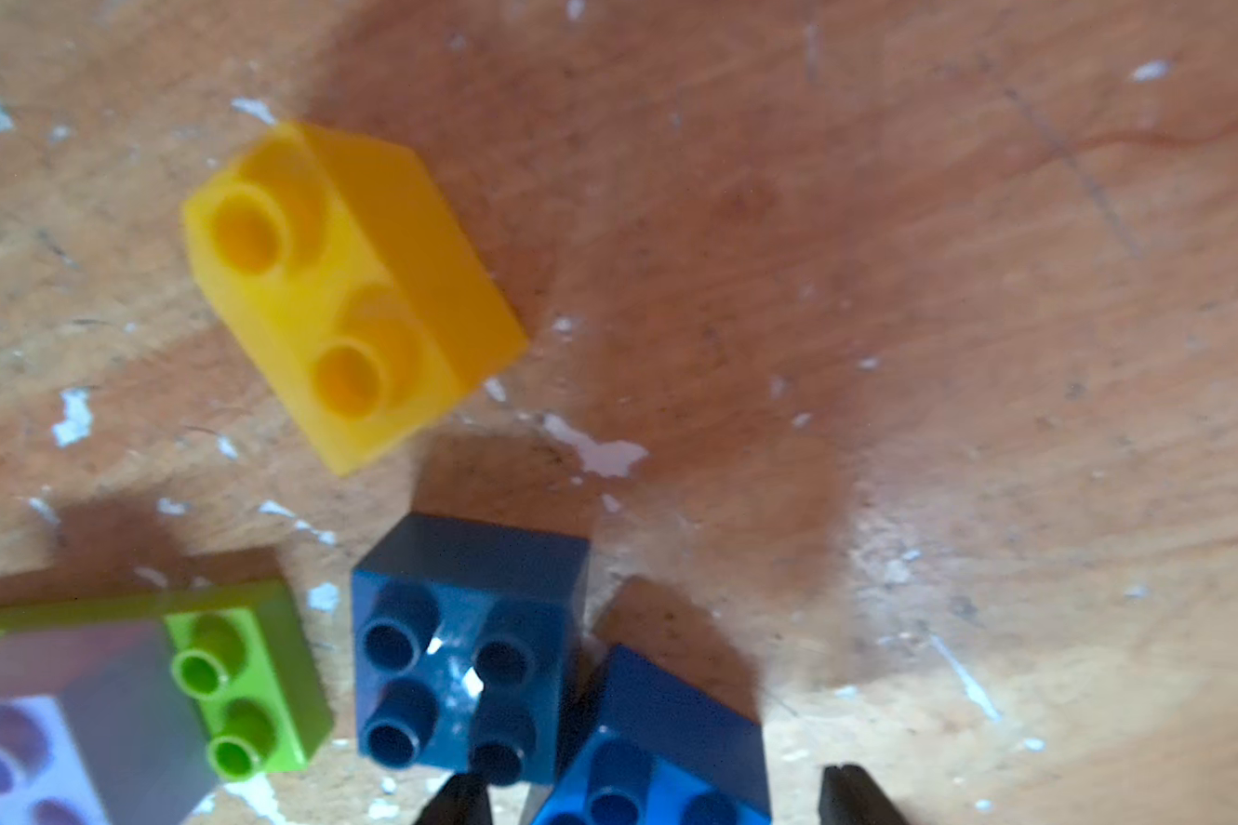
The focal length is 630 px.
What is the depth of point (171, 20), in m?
0.088
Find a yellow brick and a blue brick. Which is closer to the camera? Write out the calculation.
Yellow brick: at (338, 272), depth: about 6.8 cm
Blue brick: at (468, 593), depth: about 8.9 cm
Comparison: 6.8 < 8.9
Answer: yellow brick
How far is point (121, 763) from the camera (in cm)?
9.8
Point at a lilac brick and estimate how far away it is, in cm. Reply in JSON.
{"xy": [40, 749], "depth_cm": 9.1}
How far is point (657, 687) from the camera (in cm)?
10.8
